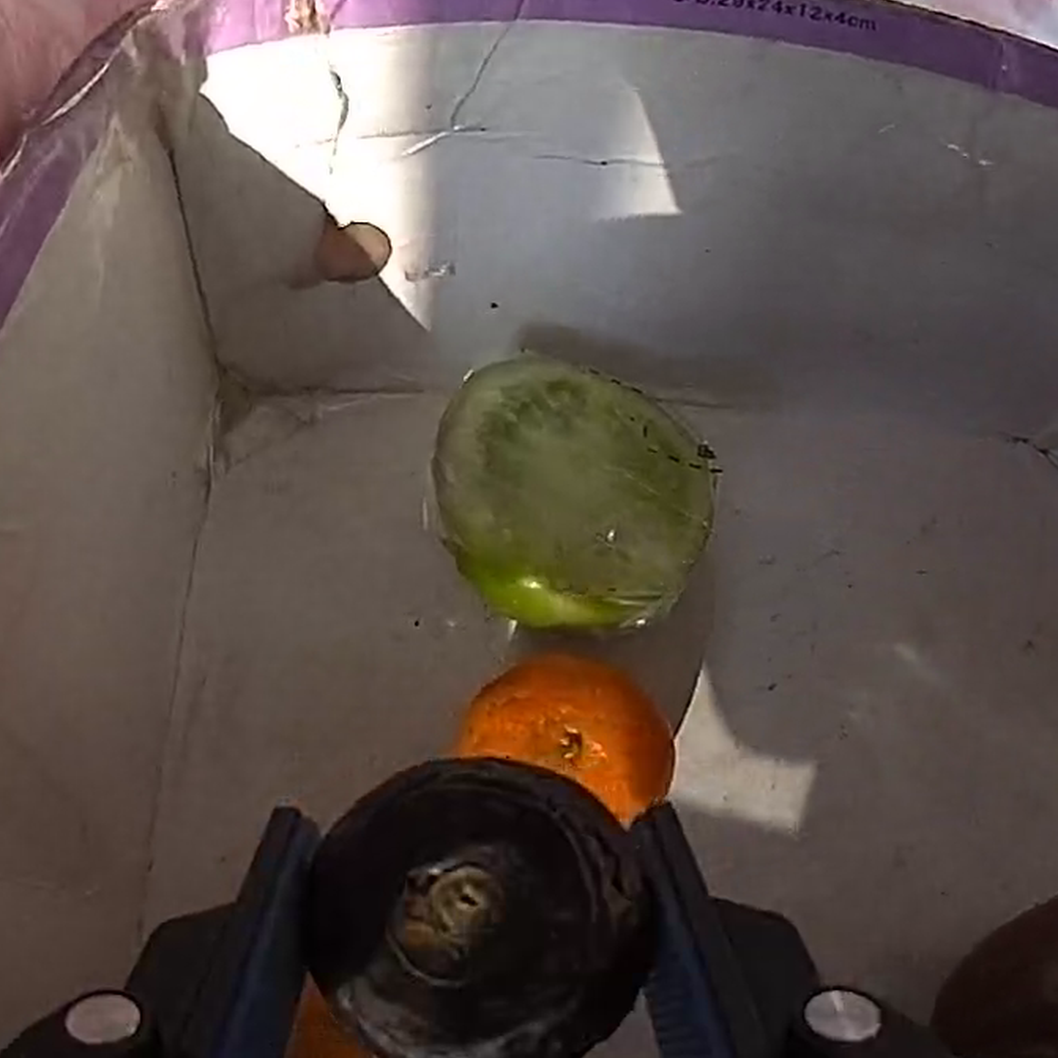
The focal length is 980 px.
Q1. In this image, is the green fruit at (573, 495) narrower than 140 mm?
A) No
B) Yes
A1. B

Q2. Please compare the dark round fruit at (476, 901) and the green fruit at (573, 495) and say which is nearer to the camera.
A) the dark round fruit
B) the green fruit
A2. A

